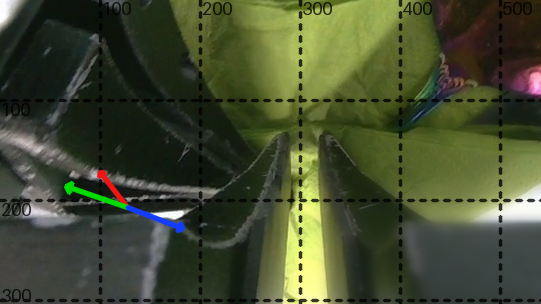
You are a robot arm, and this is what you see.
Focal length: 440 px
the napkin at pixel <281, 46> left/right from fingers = Left 7 millimeters.
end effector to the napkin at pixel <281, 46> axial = 14 millimeters.
